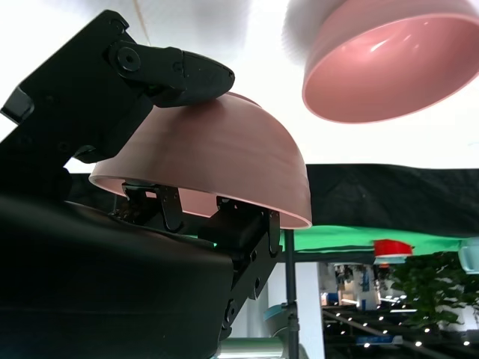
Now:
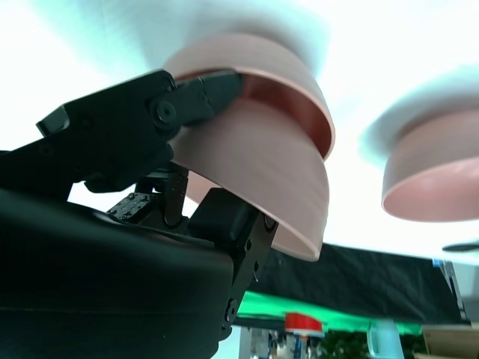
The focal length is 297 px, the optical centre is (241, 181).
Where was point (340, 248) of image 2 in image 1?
[422, 174]
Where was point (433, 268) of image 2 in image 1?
out of view
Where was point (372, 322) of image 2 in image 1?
[462, 241]
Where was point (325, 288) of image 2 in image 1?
[412, 214]
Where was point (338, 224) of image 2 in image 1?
[434, 147]
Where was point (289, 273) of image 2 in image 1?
[374, 204]
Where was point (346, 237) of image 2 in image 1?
[439, 160]
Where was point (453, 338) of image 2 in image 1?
out of view
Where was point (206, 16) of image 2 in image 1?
out of view
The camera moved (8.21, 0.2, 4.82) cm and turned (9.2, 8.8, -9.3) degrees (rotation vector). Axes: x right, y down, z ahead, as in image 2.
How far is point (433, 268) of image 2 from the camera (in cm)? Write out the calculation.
Same point in image 1: out of view, so can't triangulate
Depth by eye ≈ 81.3 cm
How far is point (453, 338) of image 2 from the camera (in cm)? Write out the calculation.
Same point in image 1: out of view, so can't triangulate
Depth by eye ≈ 144.5 cm
